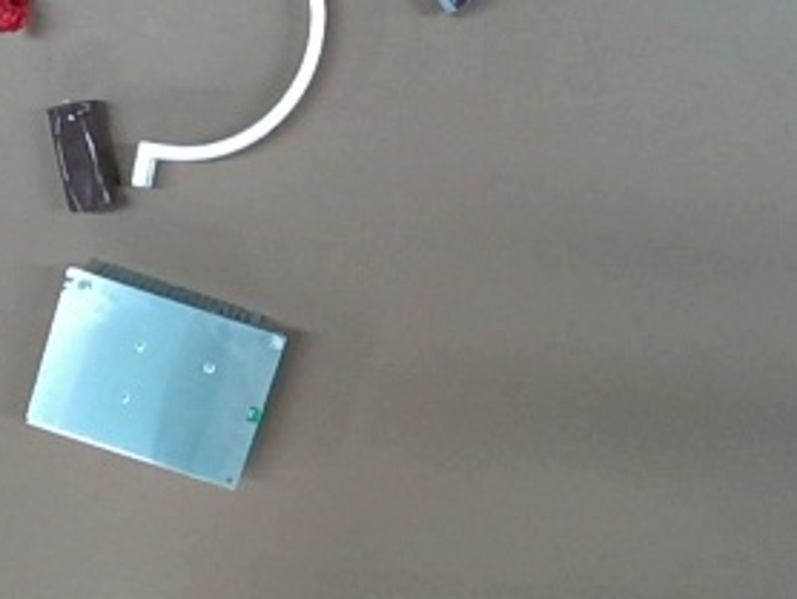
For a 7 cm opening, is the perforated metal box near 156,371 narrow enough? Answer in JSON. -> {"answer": false}
